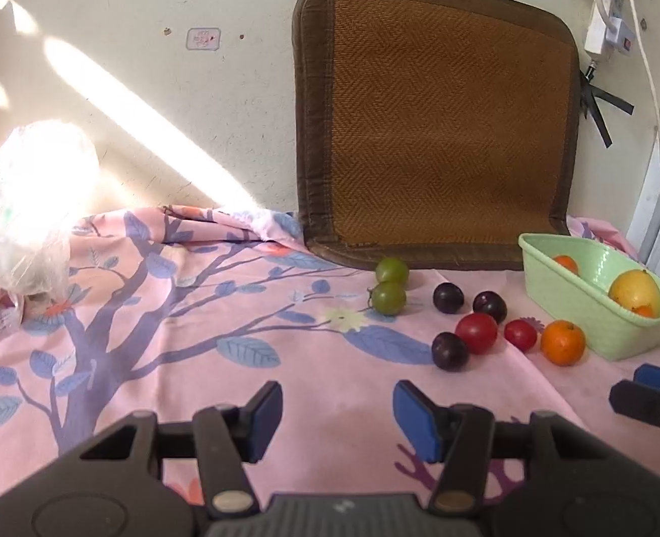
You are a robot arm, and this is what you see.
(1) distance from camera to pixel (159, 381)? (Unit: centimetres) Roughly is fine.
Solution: about 19cm
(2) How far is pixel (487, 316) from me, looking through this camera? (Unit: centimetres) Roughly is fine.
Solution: about 25cm
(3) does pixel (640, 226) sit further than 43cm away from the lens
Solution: yes
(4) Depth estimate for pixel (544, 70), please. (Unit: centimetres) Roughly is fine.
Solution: about 38cm
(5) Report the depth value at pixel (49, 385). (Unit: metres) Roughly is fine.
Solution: about 0.17m
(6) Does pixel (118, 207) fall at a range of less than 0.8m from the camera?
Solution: yes
